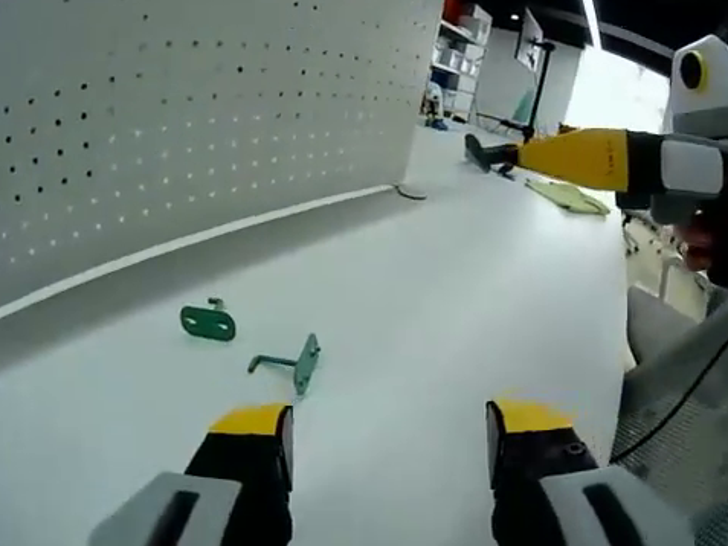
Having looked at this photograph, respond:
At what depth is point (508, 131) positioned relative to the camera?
1.877 m

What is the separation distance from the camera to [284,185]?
0.373 m

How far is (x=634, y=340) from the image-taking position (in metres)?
0.661

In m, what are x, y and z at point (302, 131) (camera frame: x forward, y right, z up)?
(0.349, -0.074, 0.164)

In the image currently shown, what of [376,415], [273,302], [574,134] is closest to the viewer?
[574,134]

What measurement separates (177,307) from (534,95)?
2.199m

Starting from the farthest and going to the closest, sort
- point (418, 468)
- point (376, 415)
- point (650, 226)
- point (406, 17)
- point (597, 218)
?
point (650, 226) > point (597, 218) > point (406, 17) > point (376, 415) > point (418, 468)

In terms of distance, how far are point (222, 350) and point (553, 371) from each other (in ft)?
0.879

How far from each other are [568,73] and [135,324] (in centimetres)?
583.4

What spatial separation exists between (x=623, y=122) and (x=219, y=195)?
5608mm

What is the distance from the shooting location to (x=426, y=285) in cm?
31.7

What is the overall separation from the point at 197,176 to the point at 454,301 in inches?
11.12

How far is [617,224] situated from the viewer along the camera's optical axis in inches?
26.40

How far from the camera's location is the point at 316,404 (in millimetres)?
192

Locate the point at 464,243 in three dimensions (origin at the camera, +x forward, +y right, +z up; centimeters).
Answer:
(41.1, 13.3, 3.9)

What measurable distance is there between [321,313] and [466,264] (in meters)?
0.190

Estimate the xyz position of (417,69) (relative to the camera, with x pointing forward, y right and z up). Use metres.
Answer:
(0.422, 0.079, 0.314)

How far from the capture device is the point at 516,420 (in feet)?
0.294

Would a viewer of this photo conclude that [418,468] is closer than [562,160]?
No

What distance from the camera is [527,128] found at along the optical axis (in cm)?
174.6

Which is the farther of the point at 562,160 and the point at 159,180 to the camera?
the point at 159,180

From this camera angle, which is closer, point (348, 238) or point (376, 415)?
point (376, 415)

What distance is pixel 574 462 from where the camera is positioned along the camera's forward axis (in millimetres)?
62
